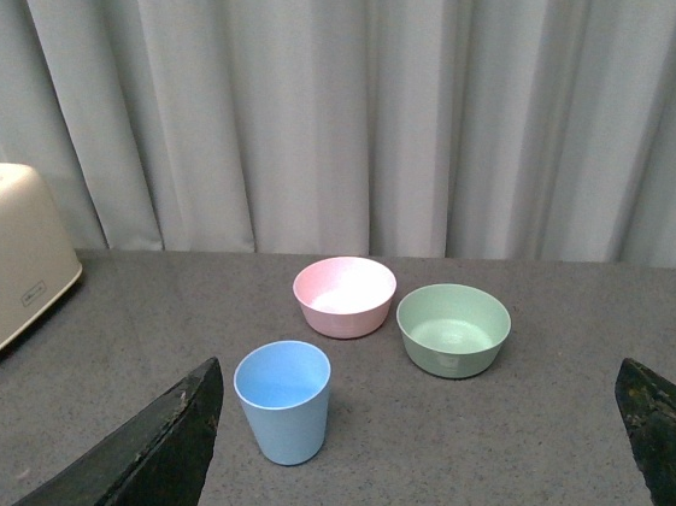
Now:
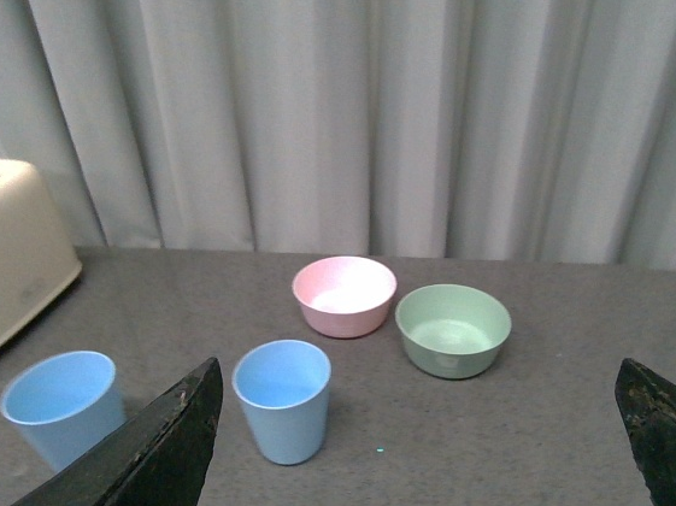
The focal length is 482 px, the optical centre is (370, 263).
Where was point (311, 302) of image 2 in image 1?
[312, 303]
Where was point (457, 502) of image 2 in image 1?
[458, 502]
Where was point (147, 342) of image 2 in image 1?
[149, 344]
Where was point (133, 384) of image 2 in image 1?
[134, 386]
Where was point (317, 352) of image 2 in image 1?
[318, 352]
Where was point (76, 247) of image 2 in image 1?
[77, 250]
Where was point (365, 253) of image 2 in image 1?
[366, 253]
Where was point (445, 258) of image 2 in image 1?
[445, 258]
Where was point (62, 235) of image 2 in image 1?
[63, 238]
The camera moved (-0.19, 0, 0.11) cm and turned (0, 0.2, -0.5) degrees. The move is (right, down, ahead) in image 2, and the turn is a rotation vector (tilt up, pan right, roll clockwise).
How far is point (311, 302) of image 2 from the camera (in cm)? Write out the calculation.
In image 1: (312, 303)
Lens distortion: small
Without the rotation = (312, 303) rotated by (0, -0.2, 0.5) degrees = (310, 303)
Disparity in x = 310 - 311 = -1 px, too small to triangulate
Depth by eye ≈ 59.7 cm
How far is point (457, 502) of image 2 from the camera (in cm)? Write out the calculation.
In image 1: (458, 502)
Lens distortion: small
Without the rotation = (458, 502) rotated by (0, -0.2, 0.5) degrees = (454, 503)
Disparity in x = 454 - 457 = -3 px, too small to triangulate
Depth by eye ≈ 37.7 cm
